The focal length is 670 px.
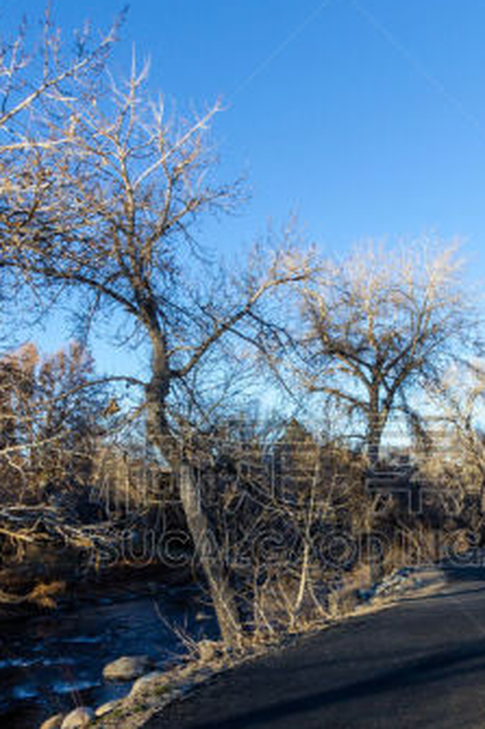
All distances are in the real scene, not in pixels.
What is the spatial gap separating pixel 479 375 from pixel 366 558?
10635mm

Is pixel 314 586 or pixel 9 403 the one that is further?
pixel 314 586

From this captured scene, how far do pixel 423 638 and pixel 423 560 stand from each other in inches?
499

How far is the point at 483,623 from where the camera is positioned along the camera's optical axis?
965 cm

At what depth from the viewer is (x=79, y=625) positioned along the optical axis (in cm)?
1730

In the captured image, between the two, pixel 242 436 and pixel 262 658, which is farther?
pixel 242 436

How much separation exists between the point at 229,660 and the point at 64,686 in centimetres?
469

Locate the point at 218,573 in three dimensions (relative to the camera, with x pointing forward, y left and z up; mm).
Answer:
(11401, 392, -3747)

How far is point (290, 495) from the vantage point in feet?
39.9

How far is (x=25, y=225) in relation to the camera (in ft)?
21.3

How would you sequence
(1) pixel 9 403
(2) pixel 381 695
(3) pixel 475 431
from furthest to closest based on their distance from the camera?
(3) pixel 475 431
(1) pixel 9 403
(2) pixel 381 695

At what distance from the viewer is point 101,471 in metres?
10.1

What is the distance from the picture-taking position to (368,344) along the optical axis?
23197mm

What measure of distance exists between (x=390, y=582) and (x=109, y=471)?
318 inches

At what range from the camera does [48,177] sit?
655 centimetres

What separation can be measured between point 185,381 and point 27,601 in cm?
1018

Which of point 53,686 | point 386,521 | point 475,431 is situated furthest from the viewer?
point 475,431

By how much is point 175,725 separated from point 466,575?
12769 mm

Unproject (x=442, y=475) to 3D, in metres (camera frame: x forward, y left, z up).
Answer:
(27.35, -8.64, -4.92)

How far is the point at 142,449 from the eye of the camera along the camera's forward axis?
11.8 metres

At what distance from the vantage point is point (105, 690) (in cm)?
1049

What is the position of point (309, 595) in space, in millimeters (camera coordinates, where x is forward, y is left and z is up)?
(11969, -1281, -4426)
